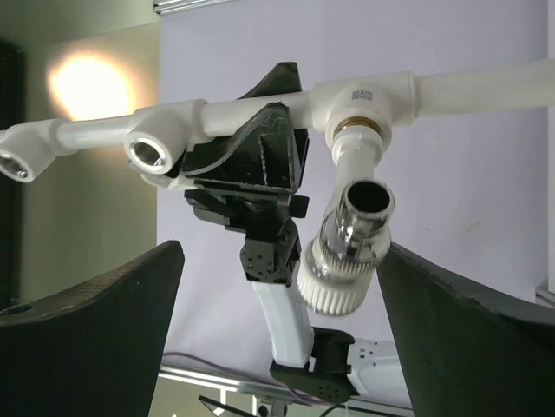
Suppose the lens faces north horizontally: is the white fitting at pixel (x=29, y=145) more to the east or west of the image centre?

West.

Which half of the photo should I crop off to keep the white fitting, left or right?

Right.

